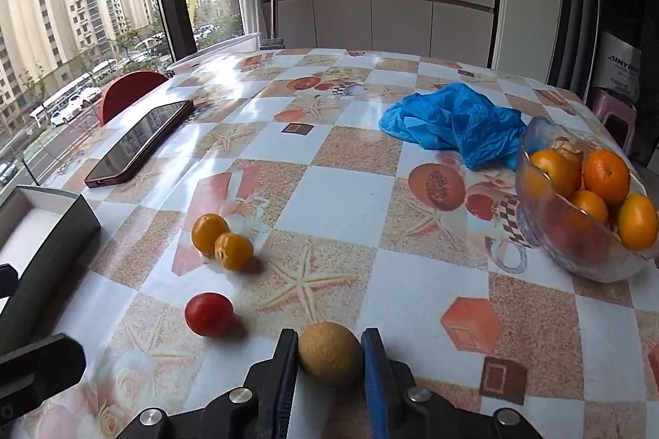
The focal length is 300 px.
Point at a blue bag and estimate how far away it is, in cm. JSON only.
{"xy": [453, 125], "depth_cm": 19.6}
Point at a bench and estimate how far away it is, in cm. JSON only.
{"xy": [433, 320], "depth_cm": 13.5}
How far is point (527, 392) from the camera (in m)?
0.11
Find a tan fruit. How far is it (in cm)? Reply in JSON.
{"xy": [331, 360], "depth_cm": 10.6}
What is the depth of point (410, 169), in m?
0.21
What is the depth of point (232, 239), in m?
0.15
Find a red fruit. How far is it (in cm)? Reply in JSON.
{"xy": [208, 314], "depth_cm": 12.7}
